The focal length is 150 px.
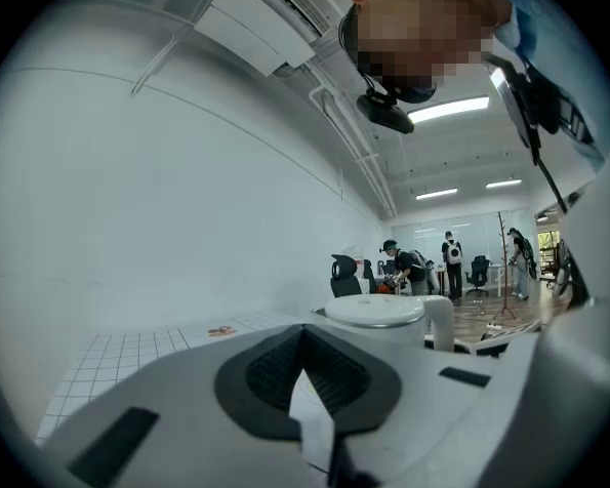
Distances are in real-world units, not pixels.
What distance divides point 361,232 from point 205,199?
2538 mm

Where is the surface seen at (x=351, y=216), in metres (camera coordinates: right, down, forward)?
(0.735, -0.436, 2.400)

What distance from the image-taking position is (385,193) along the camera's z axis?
3.145m

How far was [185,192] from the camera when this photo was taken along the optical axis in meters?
0.668

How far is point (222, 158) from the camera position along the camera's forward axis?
85.0 centimetres

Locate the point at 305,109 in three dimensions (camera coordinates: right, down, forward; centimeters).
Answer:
(0.8, -180.2, 169.7)

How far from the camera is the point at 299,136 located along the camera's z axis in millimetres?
1541

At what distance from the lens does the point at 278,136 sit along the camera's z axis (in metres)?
1.270

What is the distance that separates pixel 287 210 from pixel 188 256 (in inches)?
32.76

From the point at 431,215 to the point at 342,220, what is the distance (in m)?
3.482

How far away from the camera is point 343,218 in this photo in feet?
7.119

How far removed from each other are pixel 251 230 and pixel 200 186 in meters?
0.412

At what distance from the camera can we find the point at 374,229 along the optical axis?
11.650 feet

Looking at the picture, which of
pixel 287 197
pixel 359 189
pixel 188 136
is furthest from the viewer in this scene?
pixel 359 189

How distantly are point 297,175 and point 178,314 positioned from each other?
1.429 meters

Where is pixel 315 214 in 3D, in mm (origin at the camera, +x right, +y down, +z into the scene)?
(108, -308, 1607)

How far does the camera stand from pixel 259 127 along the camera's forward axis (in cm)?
110.6

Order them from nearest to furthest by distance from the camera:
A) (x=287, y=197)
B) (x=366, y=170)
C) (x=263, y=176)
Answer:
1. (x=263, y=176)
2. (x=287, y=197)
3. (x=366, y=170)

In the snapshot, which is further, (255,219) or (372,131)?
(372,131)

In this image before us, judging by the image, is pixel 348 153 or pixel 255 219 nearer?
pixel 255 219

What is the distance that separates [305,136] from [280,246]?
137.0cm

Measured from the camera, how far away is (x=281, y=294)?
1133 millimetres

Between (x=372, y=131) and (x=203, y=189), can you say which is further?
(x=372, y=131)
